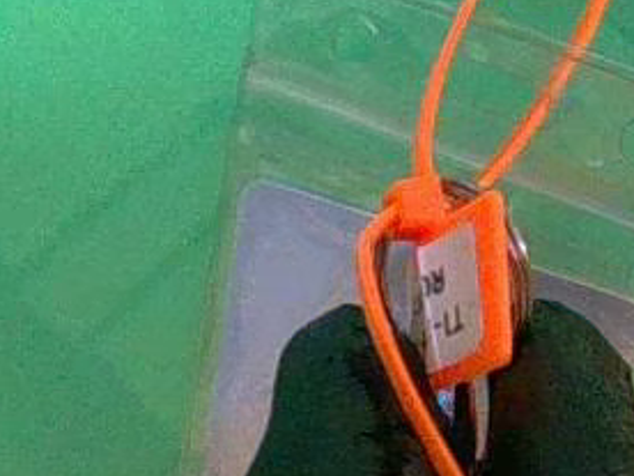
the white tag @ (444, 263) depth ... 8.6 centimeters.
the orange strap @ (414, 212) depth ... 9.1 centimeters.
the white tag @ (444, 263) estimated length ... 1.2 centimeters.
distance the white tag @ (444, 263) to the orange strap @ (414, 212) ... 0.7 centimeters.
